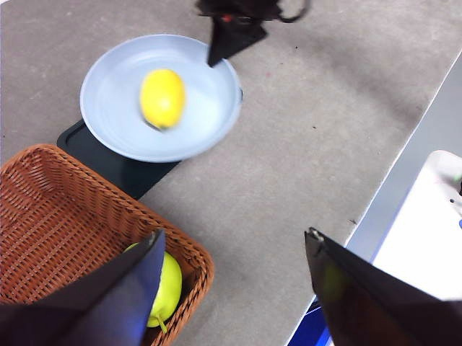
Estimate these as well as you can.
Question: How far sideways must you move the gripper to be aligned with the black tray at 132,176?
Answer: It comes to 0.147 m to the left.

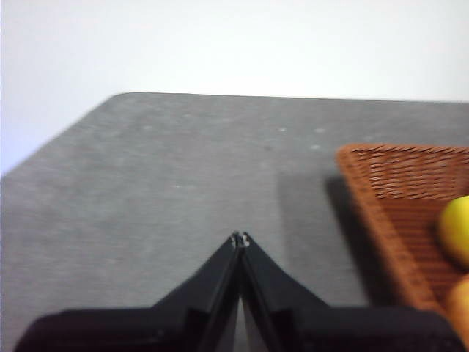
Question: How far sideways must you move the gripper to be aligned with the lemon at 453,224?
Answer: It comes to 0.183 m to the right.

